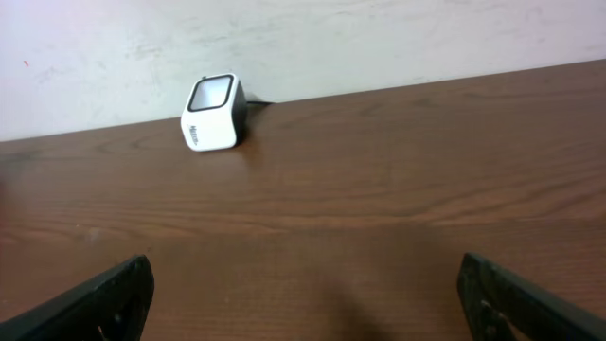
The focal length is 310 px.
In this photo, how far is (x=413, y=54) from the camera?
54.8cm

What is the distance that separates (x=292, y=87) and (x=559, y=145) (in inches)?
17.04

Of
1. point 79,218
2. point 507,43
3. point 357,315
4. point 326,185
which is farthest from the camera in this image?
point 507,43

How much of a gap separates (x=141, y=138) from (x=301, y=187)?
0.414m

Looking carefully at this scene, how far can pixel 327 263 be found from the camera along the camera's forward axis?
11.18 inches

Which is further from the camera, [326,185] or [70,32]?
[70,32]

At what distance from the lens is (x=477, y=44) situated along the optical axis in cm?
52.5

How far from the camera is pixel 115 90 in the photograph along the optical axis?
673 mm

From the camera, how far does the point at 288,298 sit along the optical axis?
263mm

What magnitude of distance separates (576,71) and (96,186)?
2.626ft

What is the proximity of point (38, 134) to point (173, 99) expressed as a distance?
41.4 centimetres

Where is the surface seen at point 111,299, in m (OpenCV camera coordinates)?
(-0.047, 0.033, 0.076)

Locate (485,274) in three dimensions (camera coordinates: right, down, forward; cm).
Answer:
(5.0, 2.8, 8.2)

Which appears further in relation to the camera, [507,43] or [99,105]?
[99,105]

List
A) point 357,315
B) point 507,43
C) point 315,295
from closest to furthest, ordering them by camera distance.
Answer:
1. point 357,315
2. point 315,295
3. point 507,43

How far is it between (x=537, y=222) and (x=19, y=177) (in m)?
0.825

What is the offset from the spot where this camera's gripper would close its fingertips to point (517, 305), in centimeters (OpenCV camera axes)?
(5.0, -0.3, -2.5)

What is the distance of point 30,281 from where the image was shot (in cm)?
34.5

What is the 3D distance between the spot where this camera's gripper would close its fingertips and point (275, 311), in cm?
18.3

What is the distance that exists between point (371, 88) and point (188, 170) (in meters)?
0.368

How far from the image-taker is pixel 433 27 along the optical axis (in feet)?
1.700

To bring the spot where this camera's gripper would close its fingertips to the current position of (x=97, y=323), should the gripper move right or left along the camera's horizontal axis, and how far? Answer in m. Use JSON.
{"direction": "left", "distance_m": 0.048}

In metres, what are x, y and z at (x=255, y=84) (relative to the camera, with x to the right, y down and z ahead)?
(-0.091, -0.171, 0.623)

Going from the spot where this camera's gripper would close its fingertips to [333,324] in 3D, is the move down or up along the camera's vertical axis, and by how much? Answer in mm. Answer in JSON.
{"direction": "down", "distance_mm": 86}

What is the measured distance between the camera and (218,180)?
438 millimetres

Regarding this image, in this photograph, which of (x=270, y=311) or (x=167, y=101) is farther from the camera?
(x=167, y=101)

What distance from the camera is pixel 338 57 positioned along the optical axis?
0.569 meters
